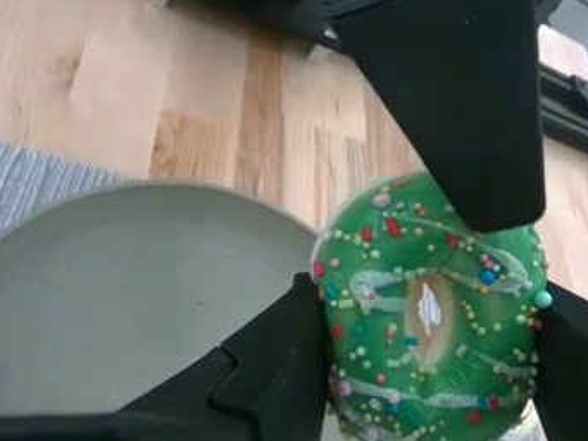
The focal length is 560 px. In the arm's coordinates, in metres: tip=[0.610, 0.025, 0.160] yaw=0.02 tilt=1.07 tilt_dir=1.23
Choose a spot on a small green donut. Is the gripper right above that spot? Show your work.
Small green donut: at (431, 316)
Spot straight below the gripper: (425, 294)
Offset right in the image: about -0.008 m
Offset up in the image: about -0.012 m
Image right, in the arm's axes = (cos(yaw), sin(yaw)) = (cos(0.02), sin(0.02)) = (1.000, 0.020)
Image up, in the arm's axes = (-sin(yaw), cos(yaw)) = (-0.020, 1.000)
Move = offset right * image right + offset up * image up = -0.008 * (1.000, 0.020) + (-0.012) * (-0.020, 1.000) = (-0.008, -0.012) m
Target = tip + move = (0.610, 0.025) + (-0.008, -0.012) = (0.602, 0.013) m
Distance to move = sqrt((-0.008)^2 + (-0.012)^2) = 0.014 m
Lined up (within 0.02 m)? 0.014 < 0.02, so yes
